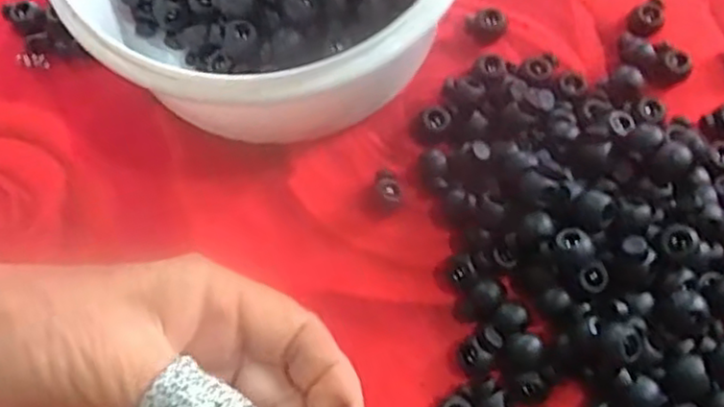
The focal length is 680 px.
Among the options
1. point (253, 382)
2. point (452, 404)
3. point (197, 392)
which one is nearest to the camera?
point (197, 392)

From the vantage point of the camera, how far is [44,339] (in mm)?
195

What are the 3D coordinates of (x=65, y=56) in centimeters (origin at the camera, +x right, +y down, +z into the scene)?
(-13.8, -6.8, 31.9)

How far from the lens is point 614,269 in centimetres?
26.2

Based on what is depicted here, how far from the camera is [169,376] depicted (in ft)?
0.642

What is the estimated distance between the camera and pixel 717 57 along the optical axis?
30.7 cm

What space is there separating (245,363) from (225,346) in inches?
0.44

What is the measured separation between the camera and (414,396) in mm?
270

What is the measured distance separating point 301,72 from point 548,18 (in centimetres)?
14.6

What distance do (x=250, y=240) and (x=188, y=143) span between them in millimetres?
54

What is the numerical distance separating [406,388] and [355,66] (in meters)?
0.128

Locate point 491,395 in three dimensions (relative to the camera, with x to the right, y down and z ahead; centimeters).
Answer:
(4.9, 7.3, 25.6)

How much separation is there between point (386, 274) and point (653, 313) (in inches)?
4.13

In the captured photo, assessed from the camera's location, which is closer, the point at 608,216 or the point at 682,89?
the point at 608,216

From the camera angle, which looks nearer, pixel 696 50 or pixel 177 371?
pixel 177 371

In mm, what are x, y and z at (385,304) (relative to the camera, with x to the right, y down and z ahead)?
(10, 42, 283)

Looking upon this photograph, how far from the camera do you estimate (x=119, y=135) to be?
0.310 m

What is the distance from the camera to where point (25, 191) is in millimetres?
304

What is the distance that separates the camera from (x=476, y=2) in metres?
0.321

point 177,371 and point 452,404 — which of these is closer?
point 177,371

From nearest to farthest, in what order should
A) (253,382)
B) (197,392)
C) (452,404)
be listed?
(197,392) → (253,382) → (452,404)

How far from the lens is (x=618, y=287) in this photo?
26.0 cm

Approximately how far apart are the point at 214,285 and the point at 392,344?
8.7cm
